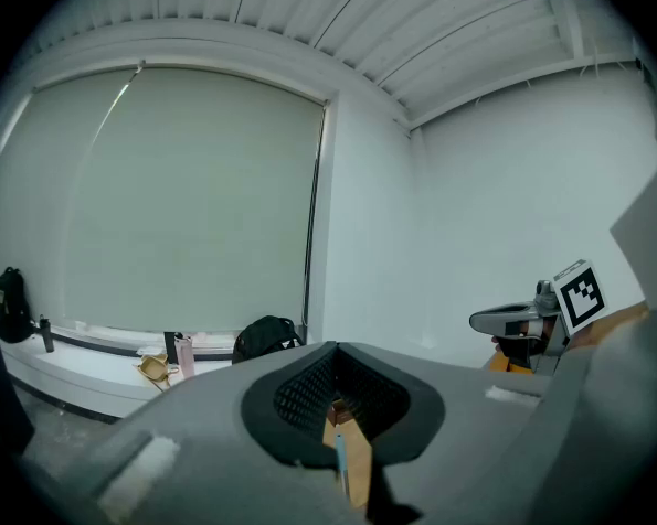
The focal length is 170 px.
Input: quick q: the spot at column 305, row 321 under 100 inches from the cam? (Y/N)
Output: Y
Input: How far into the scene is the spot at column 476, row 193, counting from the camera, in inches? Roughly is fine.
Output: approximately 42 inches
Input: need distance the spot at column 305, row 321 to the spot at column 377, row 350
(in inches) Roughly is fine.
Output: approximately 47 inches
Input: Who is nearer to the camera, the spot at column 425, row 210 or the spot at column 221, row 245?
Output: the spot at column 221, row 245
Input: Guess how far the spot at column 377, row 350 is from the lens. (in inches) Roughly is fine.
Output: approximately 4 inches
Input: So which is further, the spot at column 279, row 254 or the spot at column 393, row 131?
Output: the spot at column 393, row 131
